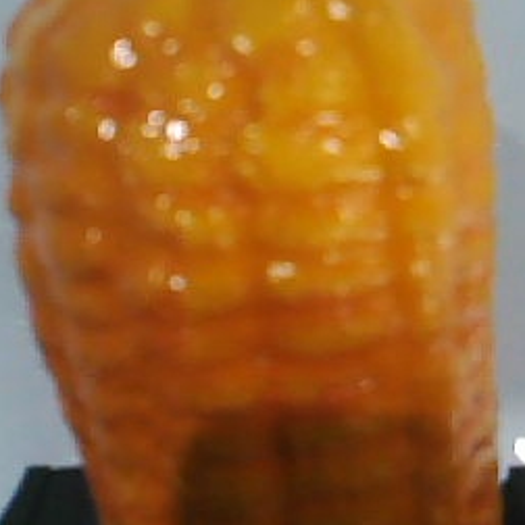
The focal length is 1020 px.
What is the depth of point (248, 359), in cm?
7.7
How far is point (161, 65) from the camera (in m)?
0.07
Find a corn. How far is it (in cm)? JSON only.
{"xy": [251, 138], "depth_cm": 7.3}
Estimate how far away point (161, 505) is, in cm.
8.3
